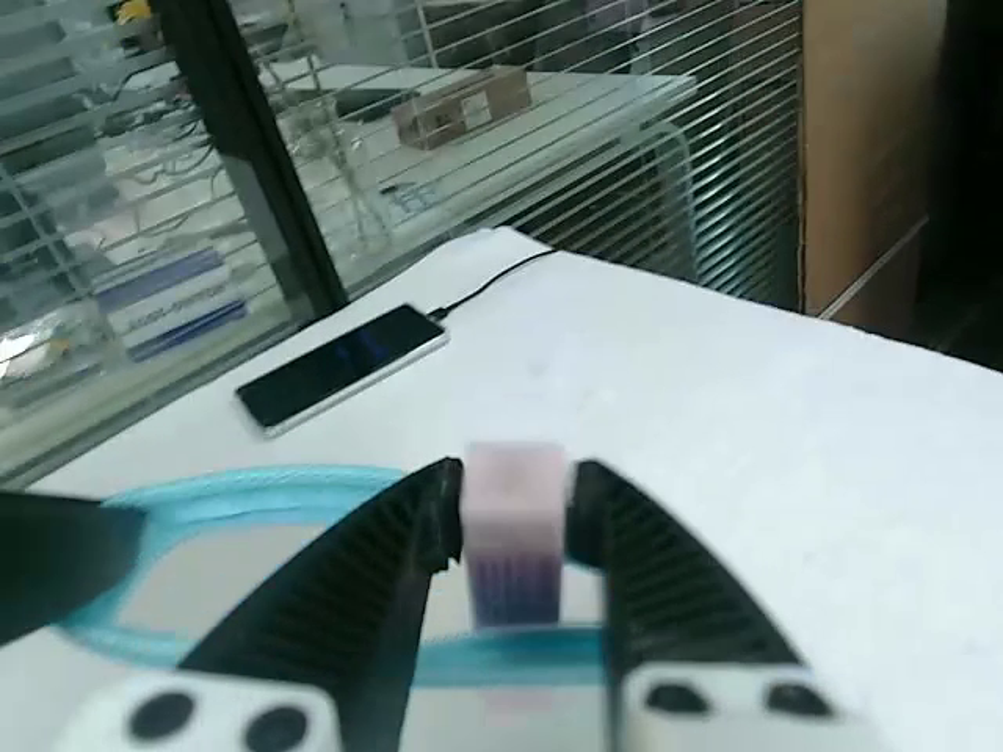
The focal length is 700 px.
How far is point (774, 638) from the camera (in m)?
0.085
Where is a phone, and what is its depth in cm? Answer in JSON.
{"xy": [340, 370], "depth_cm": 55.7}
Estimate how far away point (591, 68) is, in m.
0.864
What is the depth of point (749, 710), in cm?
7.3
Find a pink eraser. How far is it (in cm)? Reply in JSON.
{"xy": [514, 541], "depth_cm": 12.4}
